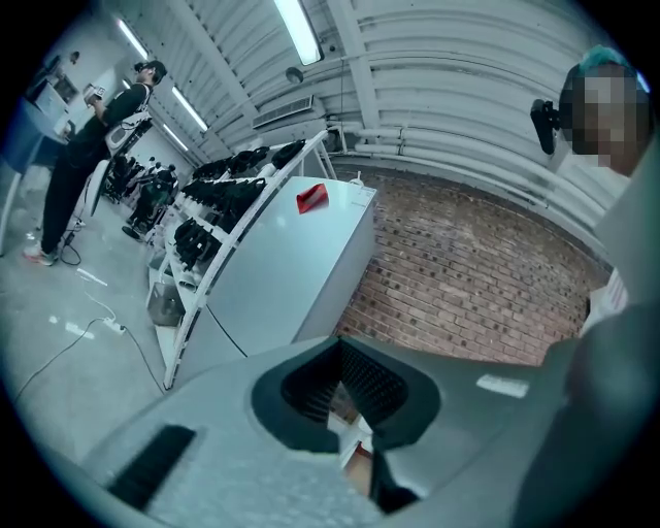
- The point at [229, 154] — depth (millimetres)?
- 3114 millimetres
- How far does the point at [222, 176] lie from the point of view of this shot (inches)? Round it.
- 50 inches
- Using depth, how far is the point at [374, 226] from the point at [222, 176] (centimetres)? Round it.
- 159 centimetres
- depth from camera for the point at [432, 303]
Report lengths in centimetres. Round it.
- 90 centimetres
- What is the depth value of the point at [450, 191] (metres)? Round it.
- 1.20 metres
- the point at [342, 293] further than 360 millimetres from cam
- Yep
